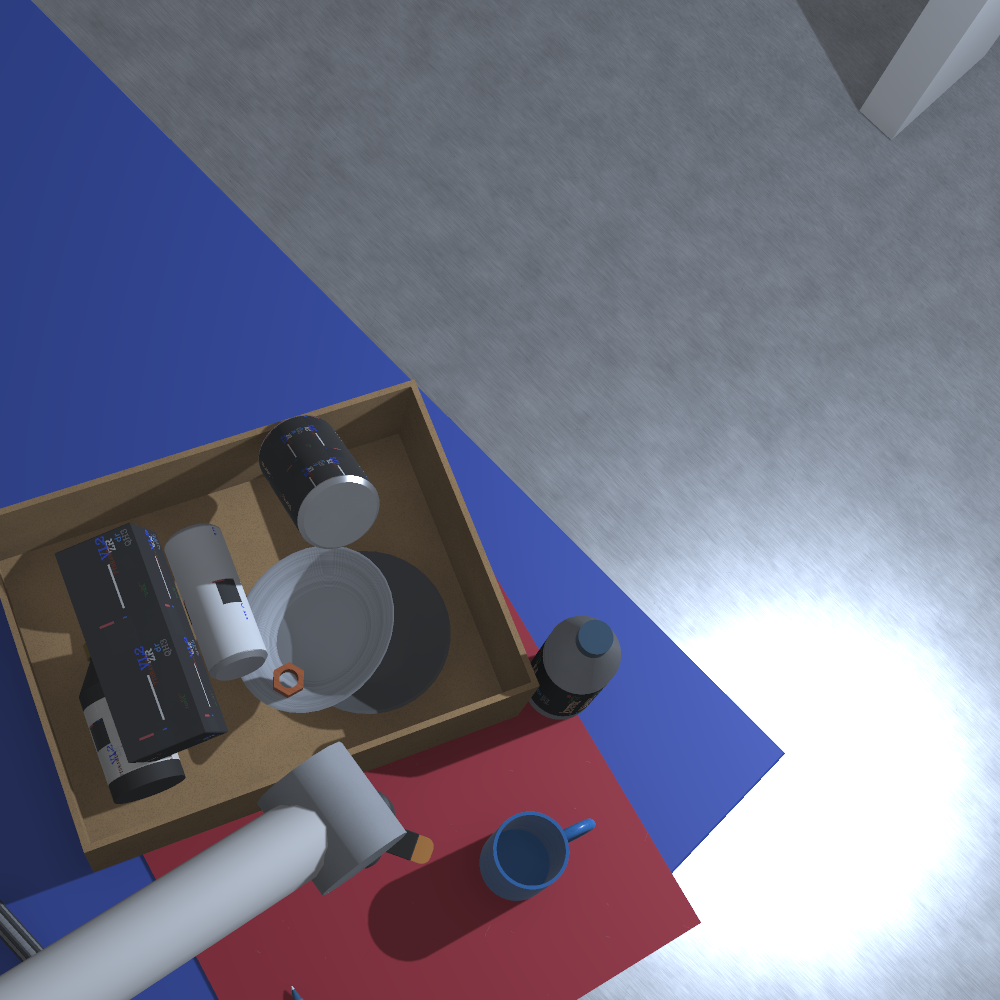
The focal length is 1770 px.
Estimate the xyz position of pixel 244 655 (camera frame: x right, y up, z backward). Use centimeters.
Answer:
(-21.9, -13.4, -152.3)

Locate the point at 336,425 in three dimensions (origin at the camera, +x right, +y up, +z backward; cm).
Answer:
(-14.9, 6.8, -161.4)

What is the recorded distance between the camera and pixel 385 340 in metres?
2.54

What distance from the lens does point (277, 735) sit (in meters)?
1.59

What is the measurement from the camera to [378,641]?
1.54m

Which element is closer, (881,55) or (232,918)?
(232,918)

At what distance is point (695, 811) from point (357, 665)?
346 mm

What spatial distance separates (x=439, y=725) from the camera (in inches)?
59.48

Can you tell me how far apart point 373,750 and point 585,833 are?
0.21 m

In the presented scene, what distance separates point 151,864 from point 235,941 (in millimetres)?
99

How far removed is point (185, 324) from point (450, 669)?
423 millimetres

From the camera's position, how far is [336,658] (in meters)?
1.56

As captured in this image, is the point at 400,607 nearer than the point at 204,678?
No

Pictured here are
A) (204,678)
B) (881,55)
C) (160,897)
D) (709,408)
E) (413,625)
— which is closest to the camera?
(160,897)

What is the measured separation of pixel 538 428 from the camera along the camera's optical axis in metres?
2.53

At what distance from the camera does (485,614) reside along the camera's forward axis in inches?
63.05

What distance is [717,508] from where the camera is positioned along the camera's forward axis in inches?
99.79
